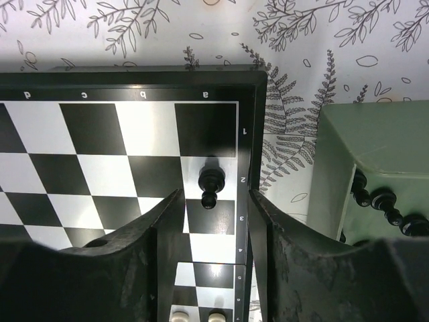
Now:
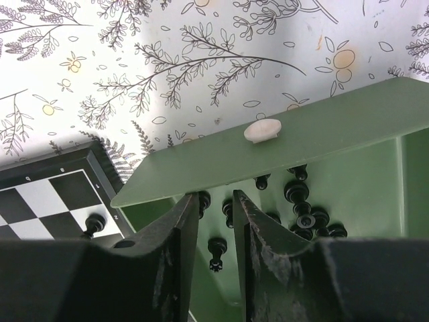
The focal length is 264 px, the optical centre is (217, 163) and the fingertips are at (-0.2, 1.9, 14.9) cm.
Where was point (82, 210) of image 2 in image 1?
[199, 160]
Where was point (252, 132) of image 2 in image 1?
out of view
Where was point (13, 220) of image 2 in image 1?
[86, 150]
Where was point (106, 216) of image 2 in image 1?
[230, 175]
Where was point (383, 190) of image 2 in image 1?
out of view
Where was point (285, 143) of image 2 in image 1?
out of view
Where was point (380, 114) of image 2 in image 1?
out of view
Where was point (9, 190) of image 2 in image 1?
[105, 105]
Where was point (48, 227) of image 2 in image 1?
[135, 173]
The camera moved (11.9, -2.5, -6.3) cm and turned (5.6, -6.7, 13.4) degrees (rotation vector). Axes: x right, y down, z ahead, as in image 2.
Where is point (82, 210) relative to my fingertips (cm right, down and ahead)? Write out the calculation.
Match in image 1: (199, 160)
Lens distortion: small
Without the rotation = (199, 160) rotated by (-5.6, 6.7, -13.4) degrees = (232, 186)
Parallax in x = 232 − 82 = 150 px
Pixels from centre = 232 − 217 = 15 px
Depth = (focal length × move right − pixels from centre × move ahead) ÷ parallax = (264 × 11.9 − 15 × (-6.3)) ÷ 150 = (3141.6 − (-94.5)) ÷ 150 = 3236.1 ÷ 150 = 21.6 cm
Right of the camera = (x − centre x) × depth ÷ focal length = (82 − 217) × 21.6 ÷ 264 = -11.0 cm
Down from the camera = (y − centre y) × depth ÷ focal length = (210 − 163) × 21.6 ÷ 264 = 3.8 cm
From the fingertips = (right, down, depth) − fingertips = (-11.0, 3.8, 21.6) − (-0.2, 1.9, 14.9) = (-10.8, 1.9, 6.7) cm
Would closing now pinch that exact spot? no
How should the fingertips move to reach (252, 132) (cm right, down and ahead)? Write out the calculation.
Match in image 1: out of view, so can't triangulate
Depth ≈ 14.8 cm
Right of the camera = (x − centre x) × depth ÷ focal length = (252 − 217) × 14.8 ÷ 264 = 2.0 cm
Down from the camera = (y − centre y) × depth ÷ focal length = (132 − 163) × 14.8 ÷ 264 = -1.7 cm
From the fingertips = (right, down, depth) − fingertips = (2.0, -1.7, 14.8) − (-0.2, 1.9, 14.9) = (2.2, -3.6, -0.1) cm
Would closing now pinch that exact spot? no
